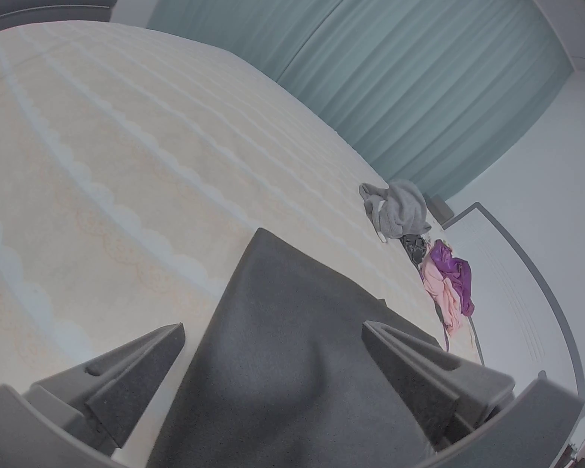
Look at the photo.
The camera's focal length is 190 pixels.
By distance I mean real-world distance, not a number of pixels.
### How far is pixel (x=395, y=201) to pixel (x=112, y=255)?
Estimated: 50.8 cm.

### What is the distance between the camera and pixel (x=280, y=288)?
I'd say 14.1 cm.

### Need depth of pixel (x=126, y=277) from the camera.
Estimated at 8.7 cm.

### Give me the depth of pixel (x=112, y=255).
It's 8.6 cm away.

### Which sits in front relative to the camera, pixel (x=395, y=201) or pixel (x=302, y=86)?
Closer: pixel (x=395, y=201)

### Find the distance between pixel (x=199, y=118) and the camera.
The camera is 22.6 cm from pixel (x=199, y=118).

### What's the depth to pixel (x=334, y=199)?
Pixel (x=334, y=199) sits about 35.7 cm away.

